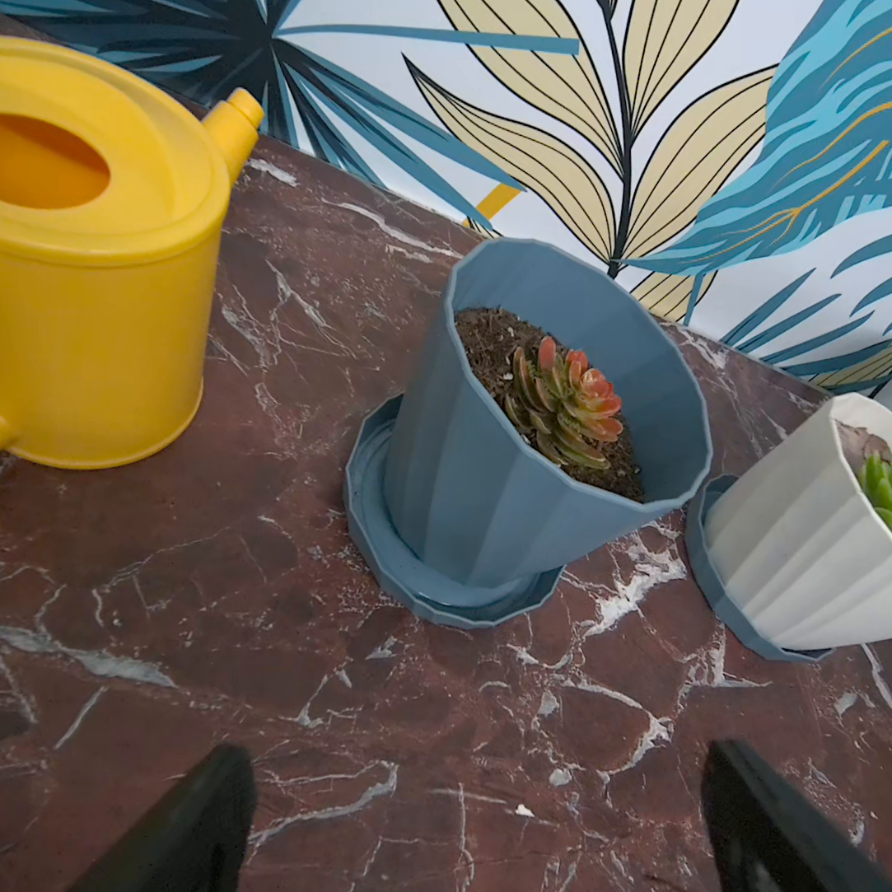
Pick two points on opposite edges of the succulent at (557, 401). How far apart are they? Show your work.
Real size ≈ 5.8 cm
Edges: (510, 384), (622, 426)
Size in pixels = √((622 - 510)² + (426 - 384)²) = 120 px
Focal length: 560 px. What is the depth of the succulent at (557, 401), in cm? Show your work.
Distance from the camera = focal length × real size / size in pixels = 560 × 5.8 / 120 = 27.1 cm
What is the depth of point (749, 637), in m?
0.376
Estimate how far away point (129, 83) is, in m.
0.199
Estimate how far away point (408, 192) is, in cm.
49.0
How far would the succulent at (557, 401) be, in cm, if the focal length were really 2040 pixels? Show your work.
Distance from the camera = focal length × real size / size in pixels = 2040 × 5.8 / 120 = 98.6 cm
